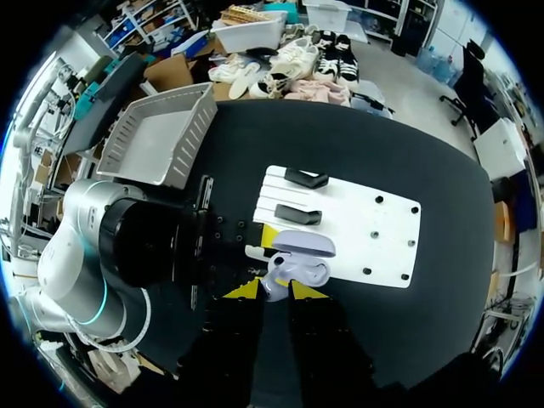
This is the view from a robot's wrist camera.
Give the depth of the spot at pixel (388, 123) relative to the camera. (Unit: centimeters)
30.6
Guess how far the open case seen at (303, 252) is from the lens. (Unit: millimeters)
135
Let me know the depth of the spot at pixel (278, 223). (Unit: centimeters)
28.8
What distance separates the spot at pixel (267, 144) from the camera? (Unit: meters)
0.327
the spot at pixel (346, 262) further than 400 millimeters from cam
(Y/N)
N
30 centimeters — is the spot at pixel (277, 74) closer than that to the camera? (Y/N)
N
